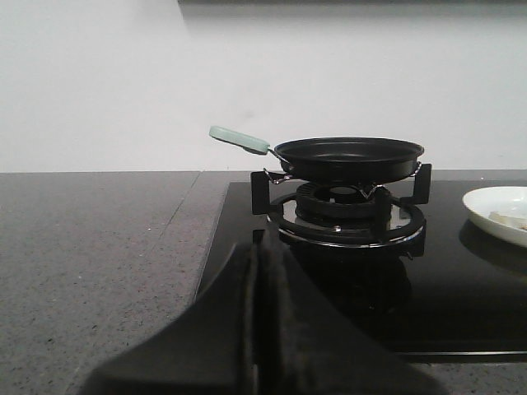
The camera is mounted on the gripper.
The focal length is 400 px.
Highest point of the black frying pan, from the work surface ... 11.2 cm
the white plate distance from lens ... 50.1 cm
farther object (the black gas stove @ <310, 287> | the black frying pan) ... the black frying pan
